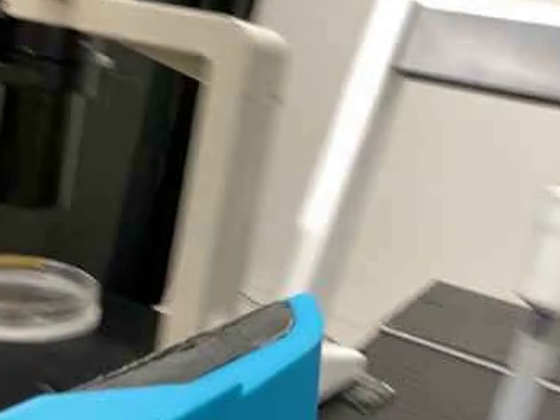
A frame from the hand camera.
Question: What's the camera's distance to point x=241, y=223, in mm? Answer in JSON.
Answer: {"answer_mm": 369}

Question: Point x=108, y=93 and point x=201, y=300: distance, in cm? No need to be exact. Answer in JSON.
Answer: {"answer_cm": 75}

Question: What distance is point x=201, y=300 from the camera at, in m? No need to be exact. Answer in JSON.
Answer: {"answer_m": 0.35}

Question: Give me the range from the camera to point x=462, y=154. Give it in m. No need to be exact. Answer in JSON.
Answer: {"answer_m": 1.06}

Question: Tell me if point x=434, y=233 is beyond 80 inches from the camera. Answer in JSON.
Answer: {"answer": false}

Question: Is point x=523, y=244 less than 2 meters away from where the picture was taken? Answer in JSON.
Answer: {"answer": true}

